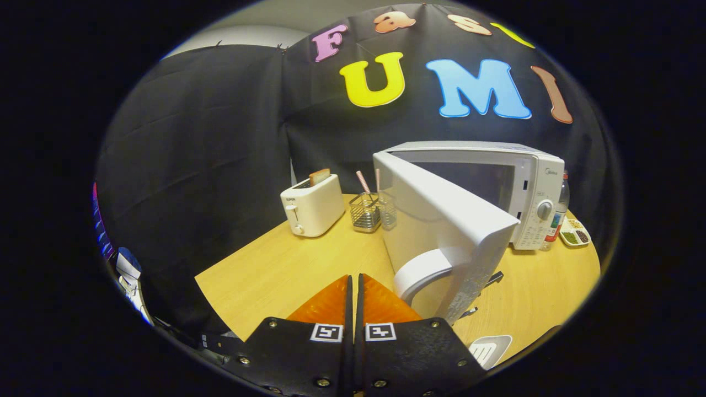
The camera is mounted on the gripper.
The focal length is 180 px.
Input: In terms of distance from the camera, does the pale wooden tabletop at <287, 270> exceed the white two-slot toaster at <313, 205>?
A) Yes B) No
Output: B
